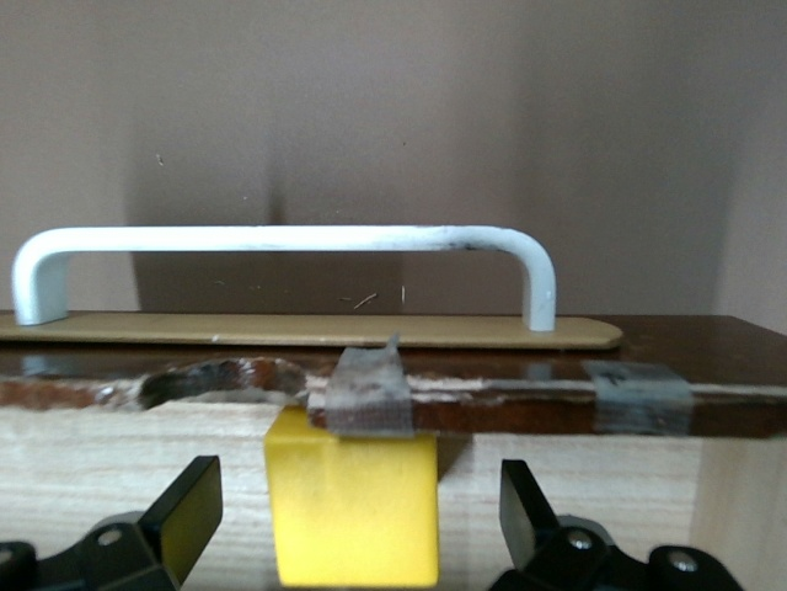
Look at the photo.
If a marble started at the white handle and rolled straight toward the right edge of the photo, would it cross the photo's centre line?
yes
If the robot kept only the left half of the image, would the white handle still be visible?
yes
